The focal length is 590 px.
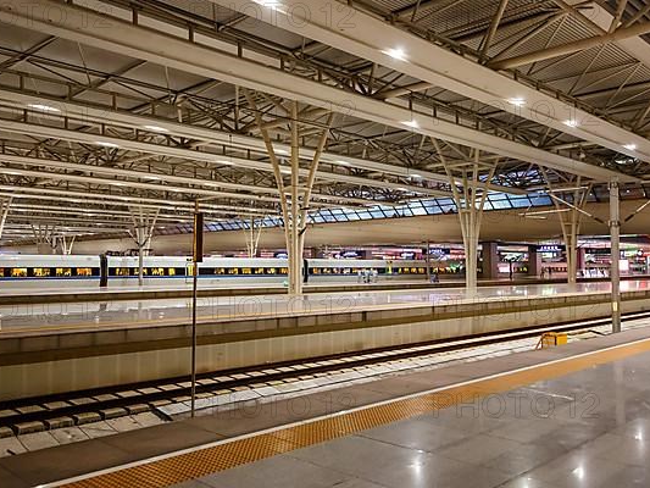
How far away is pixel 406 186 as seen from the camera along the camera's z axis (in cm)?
3153

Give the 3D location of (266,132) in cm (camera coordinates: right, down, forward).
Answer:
(-175, -333, 1747)

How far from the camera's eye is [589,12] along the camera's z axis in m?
9.41

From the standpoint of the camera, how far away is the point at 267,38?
1238 cm

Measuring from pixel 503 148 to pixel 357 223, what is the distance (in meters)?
31.0

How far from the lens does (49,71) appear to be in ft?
45.6

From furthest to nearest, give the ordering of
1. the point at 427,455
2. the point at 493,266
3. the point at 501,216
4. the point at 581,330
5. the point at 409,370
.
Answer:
1. the point at 493,266
2. the point at 501,216
3. the point at 581,330
4. the point at 409,370
5. the point at 427,455

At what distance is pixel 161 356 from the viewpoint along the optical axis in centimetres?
1116

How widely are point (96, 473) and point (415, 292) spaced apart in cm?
2232

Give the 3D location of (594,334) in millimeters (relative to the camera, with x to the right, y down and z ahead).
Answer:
(8814, 2974, 19444)

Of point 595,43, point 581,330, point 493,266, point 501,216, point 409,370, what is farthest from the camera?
point 493,266

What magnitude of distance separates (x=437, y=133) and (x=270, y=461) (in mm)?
12663

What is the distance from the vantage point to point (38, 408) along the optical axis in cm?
886

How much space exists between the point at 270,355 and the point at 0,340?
5.69m

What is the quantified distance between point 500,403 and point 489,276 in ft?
160

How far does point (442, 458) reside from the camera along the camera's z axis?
198 inches

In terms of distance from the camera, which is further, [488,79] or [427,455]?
[488,79]

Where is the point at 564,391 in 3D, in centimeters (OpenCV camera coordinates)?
(309, 190, 768)

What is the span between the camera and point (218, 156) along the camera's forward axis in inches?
844

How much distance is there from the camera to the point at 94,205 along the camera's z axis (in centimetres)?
4390

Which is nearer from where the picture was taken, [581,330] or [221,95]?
[221,95]

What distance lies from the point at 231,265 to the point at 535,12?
1093 inches

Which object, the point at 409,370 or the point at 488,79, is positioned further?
the point at 409,370
